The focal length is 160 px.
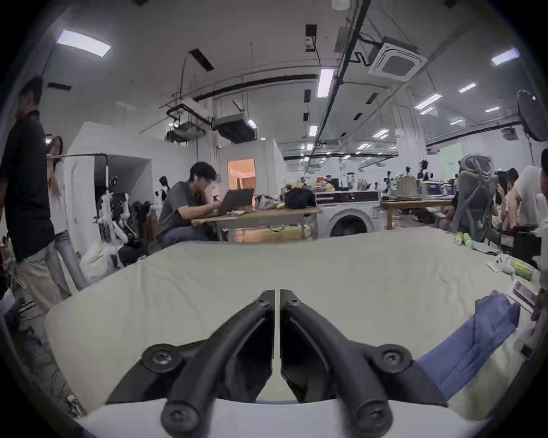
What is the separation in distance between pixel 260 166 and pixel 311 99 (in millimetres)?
4015

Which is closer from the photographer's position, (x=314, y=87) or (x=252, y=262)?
(x=252, y=262)

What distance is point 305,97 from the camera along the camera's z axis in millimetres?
5789

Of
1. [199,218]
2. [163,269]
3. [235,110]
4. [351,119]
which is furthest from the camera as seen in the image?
[351,119]

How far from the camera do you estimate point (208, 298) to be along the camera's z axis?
426 millimetres

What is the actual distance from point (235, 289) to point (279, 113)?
8.199m

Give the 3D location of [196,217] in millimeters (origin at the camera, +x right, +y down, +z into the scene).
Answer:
(-616, -20, 1201)

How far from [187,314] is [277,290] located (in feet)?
0.896

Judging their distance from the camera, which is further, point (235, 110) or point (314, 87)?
point (235, 110)

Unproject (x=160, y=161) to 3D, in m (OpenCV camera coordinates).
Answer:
(-3.522, -1.817, 4.047)

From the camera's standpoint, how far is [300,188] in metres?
1.295

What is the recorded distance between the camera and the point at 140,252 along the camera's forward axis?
198.3 cm

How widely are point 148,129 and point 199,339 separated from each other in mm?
6980

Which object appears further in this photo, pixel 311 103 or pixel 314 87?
pixel 311 103

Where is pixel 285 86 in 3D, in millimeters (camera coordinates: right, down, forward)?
(447, -5131, 4898)

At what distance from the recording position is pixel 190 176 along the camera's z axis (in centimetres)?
135.5

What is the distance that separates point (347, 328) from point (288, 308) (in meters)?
0.309

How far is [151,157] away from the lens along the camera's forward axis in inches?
143.74

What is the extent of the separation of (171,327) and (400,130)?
25.380 ft

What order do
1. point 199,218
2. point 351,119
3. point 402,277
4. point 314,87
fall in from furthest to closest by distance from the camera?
point 351,119, point 314,87, point 199,218, point 402,277

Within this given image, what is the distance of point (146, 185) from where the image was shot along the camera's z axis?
3.785m

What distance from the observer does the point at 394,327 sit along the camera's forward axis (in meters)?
0.235

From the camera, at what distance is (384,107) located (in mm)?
4803
